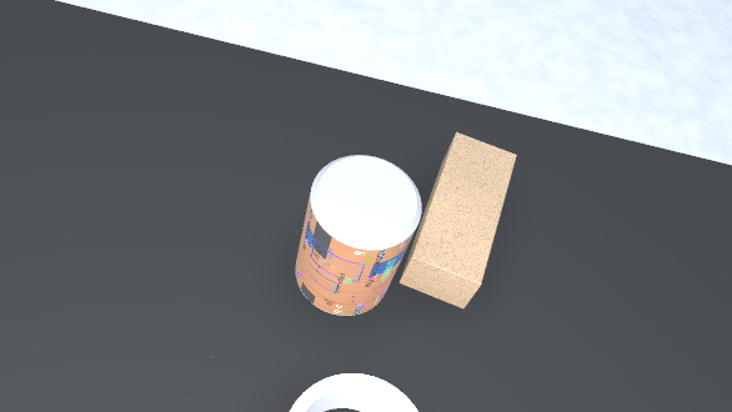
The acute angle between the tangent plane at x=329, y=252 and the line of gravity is 0°.
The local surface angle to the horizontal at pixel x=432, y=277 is 90°.
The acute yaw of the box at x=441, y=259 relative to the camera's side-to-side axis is 71°.
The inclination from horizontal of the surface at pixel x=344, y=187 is 0°.
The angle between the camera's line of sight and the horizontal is 55°.
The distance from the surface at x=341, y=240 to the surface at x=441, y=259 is 11 cm.
